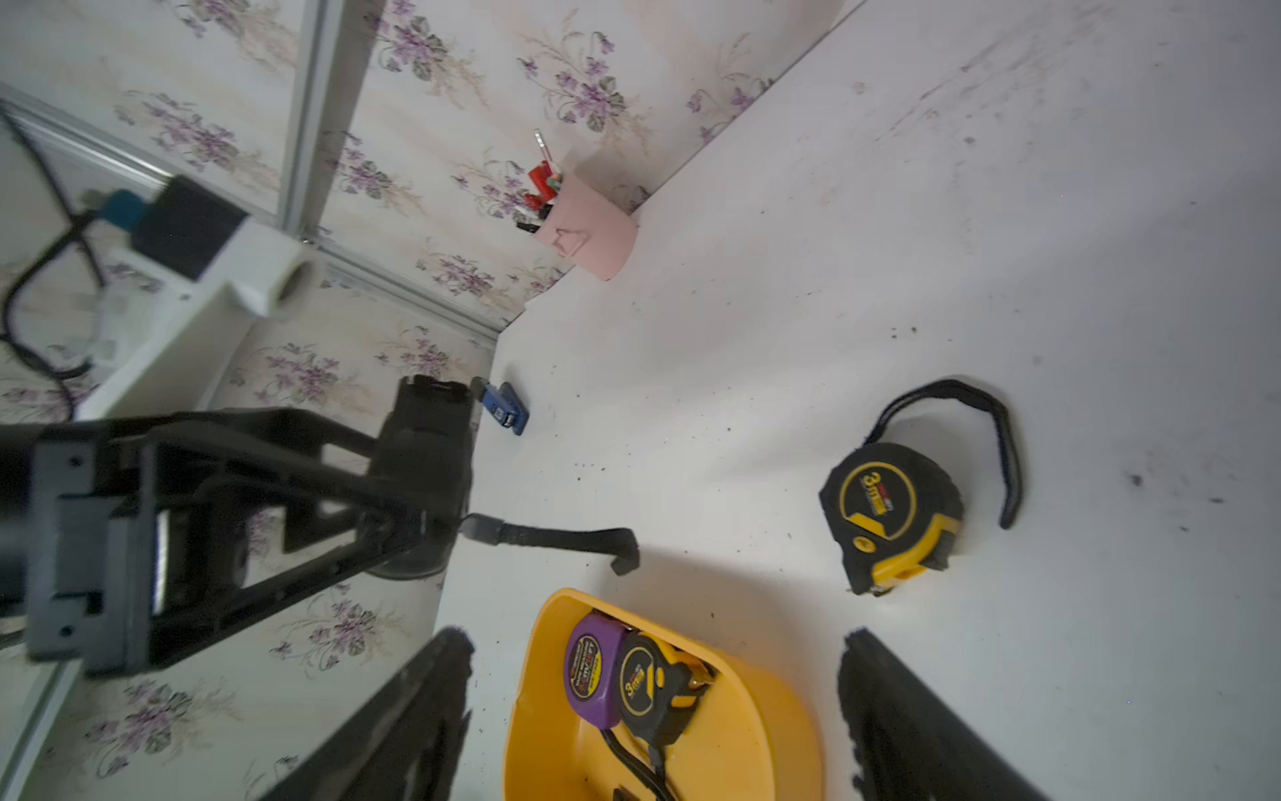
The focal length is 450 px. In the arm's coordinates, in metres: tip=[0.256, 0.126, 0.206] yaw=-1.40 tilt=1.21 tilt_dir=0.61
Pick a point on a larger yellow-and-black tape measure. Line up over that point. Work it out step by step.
Larger yellow-and-black tape measure: at (891, 498)
Spot straight below the gripper: (973, 676)
Offset right in the image ≈ -0.002 m
Offset up in the image ≈ 0.071 m
Image right, in the arm's axes = (cos(yaw), sin(yaw)) = (cos(-1.40), sin(-1.40)) = (0.170, -0.985)
Image up, in the arm's axes = (-sin(yaw), cos(yaw)) = (0.985, 0.170)
Move = offset right · image right + offset up · image up = -0.002 · (0.170, -0.985) + 0.071 · (0.985, 0.170) = (0.070, 0.014) m
New position = tip + move = (0.256, 0.126) + (0.070, 0.014) = (0.326, 0.140) m
Distance to move = √(0.070² + 0.014²) = 0.071 m
Lined up to begin with (within 0.02 m)? 0.071 ≥ 0.02, so no
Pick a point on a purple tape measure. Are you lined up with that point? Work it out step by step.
Purple tape measure: at (598, 635)
Spot straight below the gripper: (973, 676)
Offset right in the image ≈ -0.246 m
Offset up in the image ≈ 0.028 m
Image right, in the arm's axes = (cos(yaw), sin(yaw)) = (cos(-1.40), sin(-1.40)) = (0.170, -0.985)
Image up, in the arm's axes = (-sin(yaw), cos(yaw)) = (0.985, 0.170)
Move = offset right · image right + offset up · image up = -0.246 · (0.170, -0.985) + 0.028 · (0.985, 0.170) = (-0.014, 0.247) m
New position = tip + move = (0.256, 0.126) + (-0.014, 0.247) = (0.242, 0.373) m
Distance to move = √((-0.014)² + 0.247²) = 0.247 m
Lined up (within 0.02 m)? 0.247 ≥ 0.02, so no
